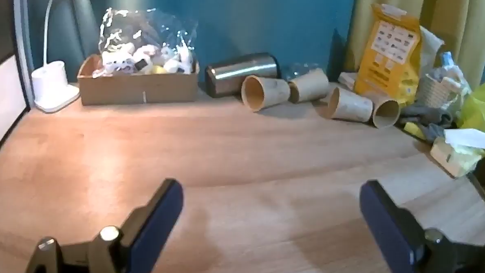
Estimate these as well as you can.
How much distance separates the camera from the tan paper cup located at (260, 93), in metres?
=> It's 0.52 metres away.
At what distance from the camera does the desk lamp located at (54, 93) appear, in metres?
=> Roughly 0.37 metres from the viewpoint.
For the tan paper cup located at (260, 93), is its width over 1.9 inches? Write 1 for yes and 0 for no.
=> 1
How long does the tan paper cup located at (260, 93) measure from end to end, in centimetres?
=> around 10 centimetres
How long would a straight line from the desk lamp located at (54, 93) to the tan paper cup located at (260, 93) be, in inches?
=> Estimated: 18 inches.
